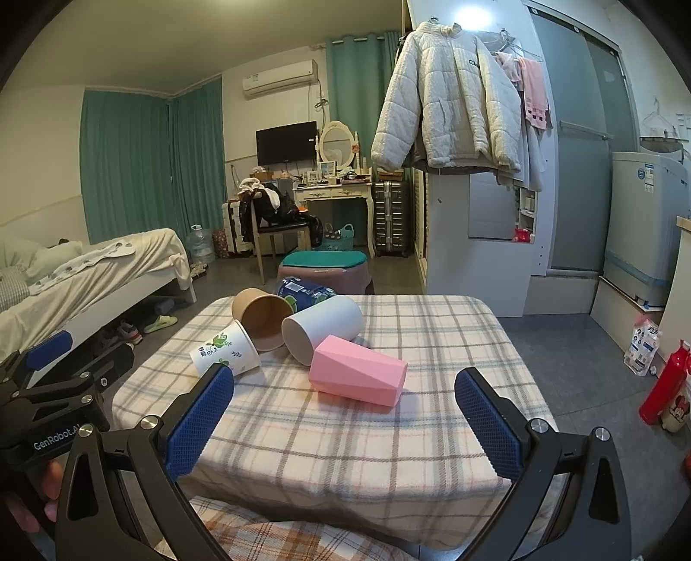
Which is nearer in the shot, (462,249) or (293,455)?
(293,455)

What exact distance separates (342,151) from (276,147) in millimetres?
772

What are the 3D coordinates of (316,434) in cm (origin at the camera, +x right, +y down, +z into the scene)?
(-3.0, 14.7, 24.1)

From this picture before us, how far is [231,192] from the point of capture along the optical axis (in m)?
2.991

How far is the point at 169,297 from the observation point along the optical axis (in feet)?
5.702

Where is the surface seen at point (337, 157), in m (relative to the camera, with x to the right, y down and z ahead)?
(-0.087, -1.372, 2.525)

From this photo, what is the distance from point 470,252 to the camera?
1229 millimetres

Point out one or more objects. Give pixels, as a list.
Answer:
- bed (99, 276)

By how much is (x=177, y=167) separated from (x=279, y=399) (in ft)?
13.223

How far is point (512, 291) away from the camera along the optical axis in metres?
1.266

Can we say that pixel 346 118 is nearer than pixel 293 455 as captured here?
No

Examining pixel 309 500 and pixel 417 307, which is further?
pixel 417 307

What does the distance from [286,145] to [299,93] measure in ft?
2.128

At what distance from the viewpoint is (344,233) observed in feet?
7.291

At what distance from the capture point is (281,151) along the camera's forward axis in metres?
2.620

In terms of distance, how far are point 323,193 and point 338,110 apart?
1008 mm

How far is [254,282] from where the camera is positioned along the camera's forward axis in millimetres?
2115

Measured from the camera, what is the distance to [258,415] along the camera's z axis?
26.6 centimetres
